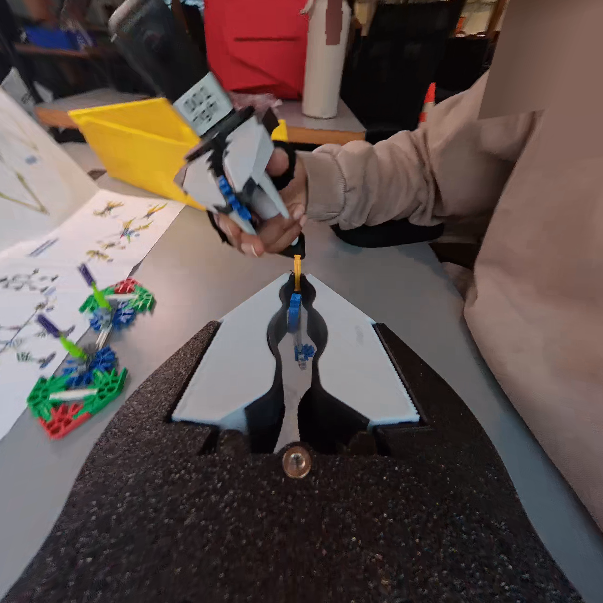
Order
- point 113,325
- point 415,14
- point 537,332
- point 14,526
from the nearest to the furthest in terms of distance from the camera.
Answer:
point 14,526 < point 537,332 < point 113,325 < point 415,14

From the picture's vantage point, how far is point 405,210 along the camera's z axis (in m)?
0.357

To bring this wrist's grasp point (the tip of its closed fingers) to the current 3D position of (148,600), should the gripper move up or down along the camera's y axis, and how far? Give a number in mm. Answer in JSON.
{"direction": "down", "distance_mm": 57}

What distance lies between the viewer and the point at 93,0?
11.665 feet

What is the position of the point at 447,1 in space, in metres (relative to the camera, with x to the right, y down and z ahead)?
(0.496, -1.021, 0.860)

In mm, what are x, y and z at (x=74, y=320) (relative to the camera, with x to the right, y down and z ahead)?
(-226, 19, 252)

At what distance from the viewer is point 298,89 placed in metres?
0.783

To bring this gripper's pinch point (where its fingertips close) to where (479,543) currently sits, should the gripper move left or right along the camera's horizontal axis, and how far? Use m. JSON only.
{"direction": "right", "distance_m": 0.029}

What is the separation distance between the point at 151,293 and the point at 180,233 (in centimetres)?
13.3

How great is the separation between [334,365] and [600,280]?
9.16 inches

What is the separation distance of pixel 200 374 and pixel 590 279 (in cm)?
27.2

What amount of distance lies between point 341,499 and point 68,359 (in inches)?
10.51

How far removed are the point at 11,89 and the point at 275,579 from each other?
3.797 m

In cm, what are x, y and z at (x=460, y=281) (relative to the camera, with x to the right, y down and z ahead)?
(21.1, -2.6, 33.6)

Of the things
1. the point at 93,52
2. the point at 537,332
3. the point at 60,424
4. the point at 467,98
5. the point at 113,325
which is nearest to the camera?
the point at 60,424

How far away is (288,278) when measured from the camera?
126mm

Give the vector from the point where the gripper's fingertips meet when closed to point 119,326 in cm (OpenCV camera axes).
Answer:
(-17.9, 3.9, 9.6)

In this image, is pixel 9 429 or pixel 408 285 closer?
pixel 9 429

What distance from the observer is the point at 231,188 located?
12.4cm

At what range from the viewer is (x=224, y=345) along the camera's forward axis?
0.283 ft

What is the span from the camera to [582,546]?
0.525ft

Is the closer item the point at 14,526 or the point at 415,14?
the point at 14,526

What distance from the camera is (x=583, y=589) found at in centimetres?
14.7

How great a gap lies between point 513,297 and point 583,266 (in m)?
0.053

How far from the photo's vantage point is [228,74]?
75.6 cm

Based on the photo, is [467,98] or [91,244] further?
[91,244]

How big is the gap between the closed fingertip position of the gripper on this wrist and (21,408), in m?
0.237
